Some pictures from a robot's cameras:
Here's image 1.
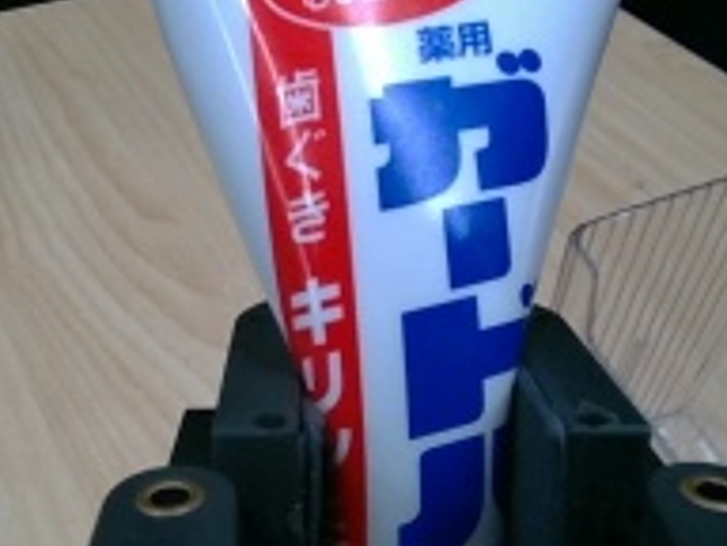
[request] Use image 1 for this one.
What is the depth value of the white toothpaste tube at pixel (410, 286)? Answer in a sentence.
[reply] The white toothpaste tube at pixel (410, 286) is at a depth of 81 mm.
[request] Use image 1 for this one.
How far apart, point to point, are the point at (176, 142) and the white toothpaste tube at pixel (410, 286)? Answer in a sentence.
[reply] Going straight from the point at (176, 142) to the white toothpaste tube at pixel (410, 286) covers 347 mm.
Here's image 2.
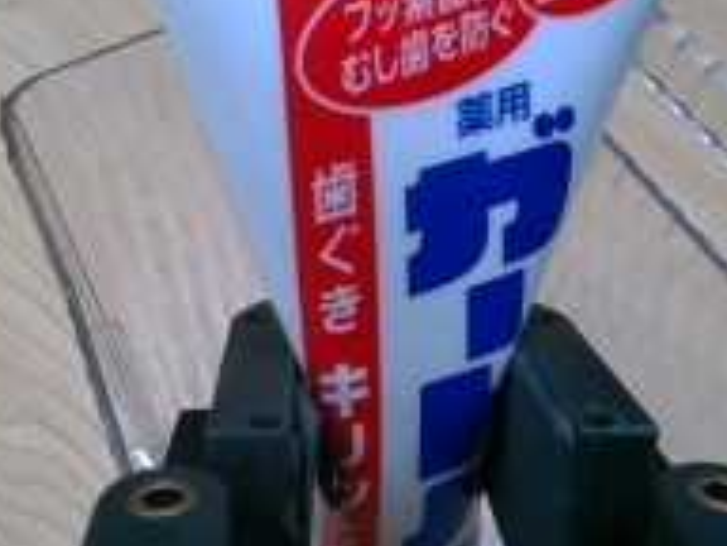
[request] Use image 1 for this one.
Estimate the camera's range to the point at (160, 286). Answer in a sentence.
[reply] The distance from the camera to the point at (160, 286) is 336 mm.
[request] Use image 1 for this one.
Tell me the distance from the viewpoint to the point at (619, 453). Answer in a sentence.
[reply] The distance from the camera to the point at (619, 453) is 74 mm.
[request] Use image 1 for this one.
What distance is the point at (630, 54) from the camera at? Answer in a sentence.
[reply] The distance from the camera to the point at (630, 54) comes out to 516 mm.
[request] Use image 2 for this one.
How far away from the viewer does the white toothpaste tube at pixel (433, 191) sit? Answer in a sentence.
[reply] From where the picture was taken, the white toothpaste tube at pixel (433, 191) is about 71 mm away.
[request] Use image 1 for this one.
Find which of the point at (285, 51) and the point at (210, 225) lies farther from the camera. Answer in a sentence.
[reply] Depth comparison of the point at (285, 51) and the point at (210, 225): the farther is the point at (210, 225).
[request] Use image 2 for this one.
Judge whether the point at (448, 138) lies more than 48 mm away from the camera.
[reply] Yes.
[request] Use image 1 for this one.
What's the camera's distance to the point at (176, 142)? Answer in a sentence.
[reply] Along the camera's viewing axis, the point at (176, 142) is 407 mm out.
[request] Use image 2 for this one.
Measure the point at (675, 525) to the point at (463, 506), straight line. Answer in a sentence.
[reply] The segment joining the point at (675, 525) and the point at (463, 506) has a length of 30 mm.
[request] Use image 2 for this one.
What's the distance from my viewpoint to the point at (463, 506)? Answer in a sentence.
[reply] From where the picture was taken, the point at (463, 506) is about 93 mm away.
